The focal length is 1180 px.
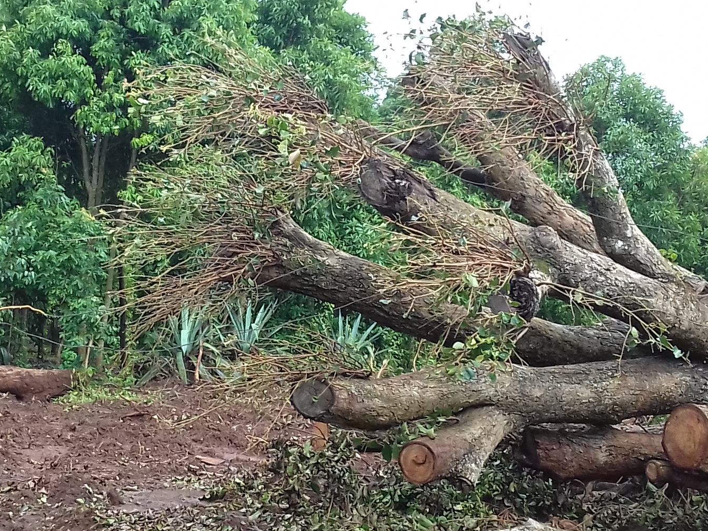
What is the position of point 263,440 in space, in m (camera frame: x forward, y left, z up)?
(8.97, 0.70, -1.35)

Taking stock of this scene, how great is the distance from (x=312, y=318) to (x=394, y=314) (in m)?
6.86

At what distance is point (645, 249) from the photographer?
7856 mm

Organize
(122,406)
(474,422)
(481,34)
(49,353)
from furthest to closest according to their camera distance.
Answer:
(49,353) → (122,406) → (481,34) → (474,422)

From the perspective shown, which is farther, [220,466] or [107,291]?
[107,291]

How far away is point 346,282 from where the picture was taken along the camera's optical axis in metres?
7.03

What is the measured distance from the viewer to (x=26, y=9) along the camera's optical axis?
16.0m

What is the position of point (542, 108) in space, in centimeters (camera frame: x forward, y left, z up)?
(788, -122, 103)

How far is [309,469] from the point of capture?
7.36m

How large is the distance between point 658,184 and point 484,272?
46.5 ft

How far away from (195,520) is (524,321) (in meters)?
2.34

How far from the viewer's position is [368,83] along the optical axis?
16390mm

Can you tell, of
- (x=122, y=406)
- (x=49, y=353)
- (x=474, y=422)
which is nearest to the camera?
(x=474, y=422)

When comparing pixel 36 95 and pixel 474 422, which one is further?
pixel 36 95

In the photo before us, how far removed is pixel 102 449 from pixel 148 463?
2.14 ft

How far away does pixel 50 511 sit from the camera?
7.34 m

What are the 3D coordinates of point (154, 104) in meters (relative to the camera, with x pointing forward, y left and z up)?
(8.23, 1.41, 1.13)

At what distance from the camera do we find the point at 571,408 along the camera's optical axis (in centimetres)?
713

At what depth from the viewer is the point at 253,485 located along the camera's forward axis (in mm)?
7788

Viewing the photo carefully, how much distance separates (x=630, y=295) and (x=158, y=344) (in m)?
8.19

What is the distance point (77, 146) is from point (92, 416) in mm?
6545

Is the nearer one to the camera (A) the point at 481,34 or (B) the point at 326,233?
(A) the point at 481,34

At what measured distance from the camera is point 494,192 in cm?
842
